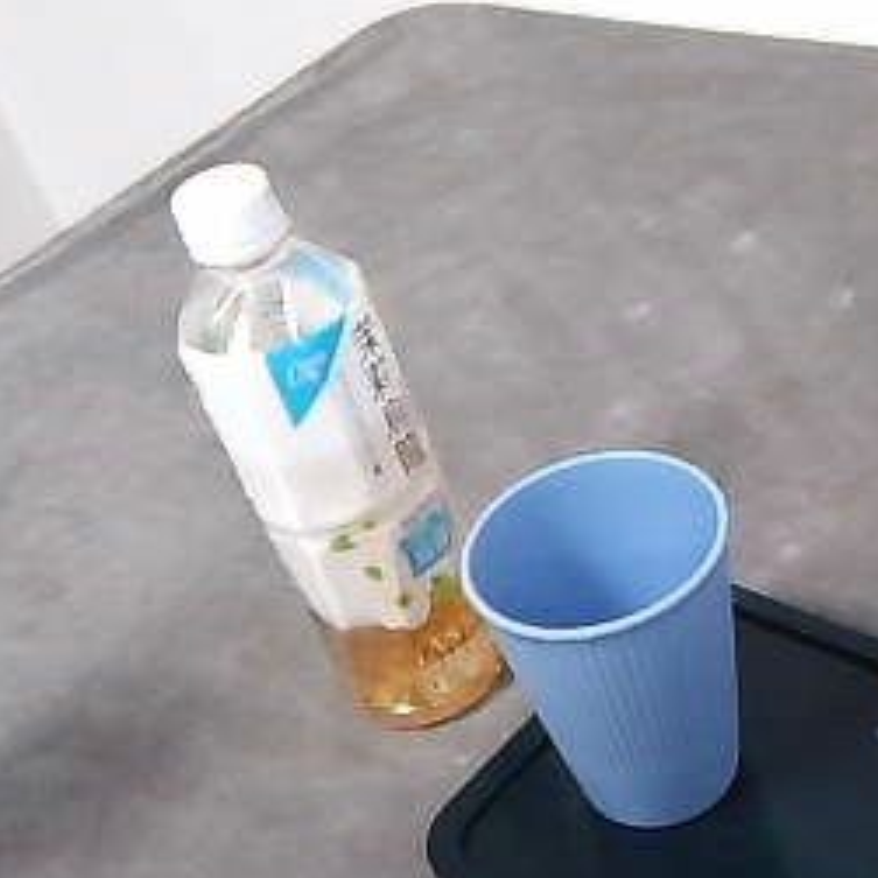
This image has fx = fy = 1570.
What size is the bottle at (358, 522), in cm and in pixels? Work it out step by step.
Physical span ≈ 21.2 cm
Edge pixels: (207, 169), (443, 719)
Apparent span = √((443 - 207)² + (719 - 169)²) = 598 px
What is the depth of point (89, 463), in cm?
77.3
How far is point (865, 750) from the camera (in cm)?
53.4
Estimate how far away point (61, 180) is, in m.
1.591
